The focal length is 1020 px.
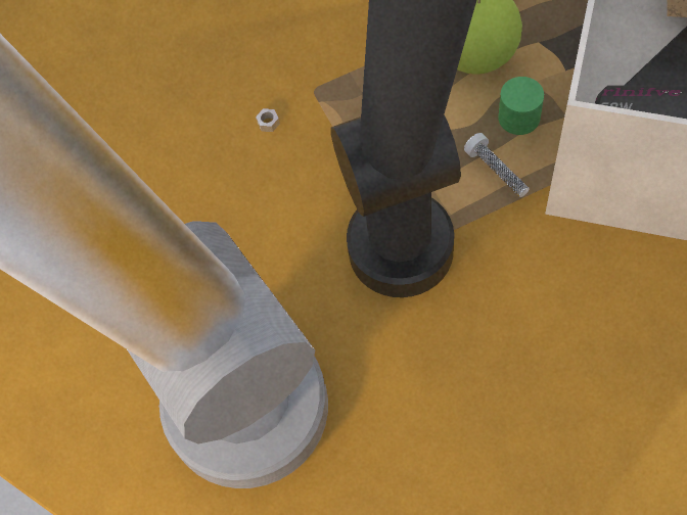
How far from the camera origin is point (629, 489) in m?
0.804

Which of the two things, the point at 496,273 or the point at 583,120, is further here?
the point at 496,273

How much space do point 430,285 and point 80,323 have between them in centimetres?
31.2

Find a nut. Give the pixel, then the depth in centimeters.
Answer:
(265, 115), 98.3 centimeters

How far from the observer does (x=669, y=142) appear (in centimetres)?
77.5

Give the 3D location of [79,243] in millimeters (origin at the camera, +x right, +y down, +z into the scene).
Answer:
(-121, -6, 468)

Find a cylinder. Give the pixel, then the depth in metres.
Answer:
(520, 105), 0.925 metres

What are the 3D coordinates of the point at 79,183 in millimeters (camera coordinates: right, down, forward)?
(-116, -33, 447)

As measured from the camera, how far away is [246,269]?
0.694 meters

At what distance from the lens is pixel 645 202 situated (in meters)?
0.858

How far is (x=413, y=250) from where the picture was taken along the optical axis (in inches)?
33.66

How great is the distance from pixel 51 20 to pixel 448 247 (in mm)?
499

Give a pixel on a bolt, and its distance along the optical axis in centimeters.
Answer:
(494, 162), 92.7 centimeters

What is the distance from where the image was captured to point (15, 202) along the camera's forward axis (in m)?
0.419

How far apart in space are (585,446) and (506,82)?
0.336 m

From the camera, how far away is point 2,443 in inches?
33.91

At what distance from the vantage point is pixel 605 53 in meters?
0.986

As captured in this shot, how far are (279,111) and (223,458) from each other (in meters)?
0.353
